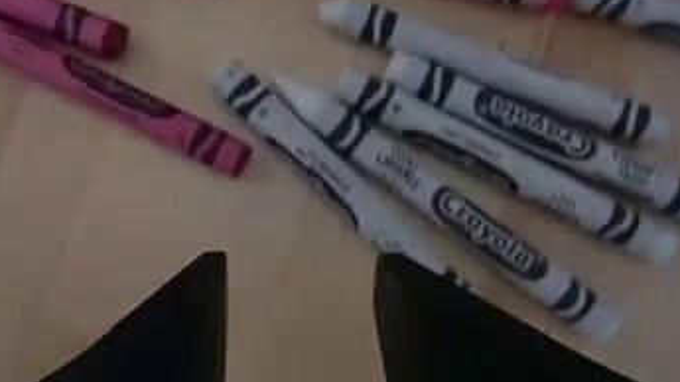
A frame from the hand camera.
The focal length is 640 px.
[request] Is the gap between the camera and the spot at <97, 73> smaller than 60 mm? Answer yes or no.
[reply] no
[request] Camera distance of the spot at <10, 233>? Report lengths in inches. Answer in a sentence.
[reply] The spot at <10, 233> sits 5.3 in from the camera.
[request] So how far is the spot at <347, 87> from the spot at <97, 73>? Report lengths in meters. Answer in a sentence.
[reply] The Euclidean distance from the spot at <347, 87> to the spot at <97, 73> measures 0.057 m.
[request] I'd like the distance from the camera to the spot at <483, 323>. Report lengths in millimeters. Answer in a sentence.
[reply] The distance from the camera to the spot at <483, 323> is 81 mm.
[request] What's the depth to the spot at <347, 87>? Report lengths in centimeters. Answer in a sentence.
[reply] The z-distance from the camera to the spot at <347, 87> is 14.8 cm.
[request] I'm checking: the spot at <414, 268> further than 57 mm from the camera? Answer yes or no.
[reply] yes
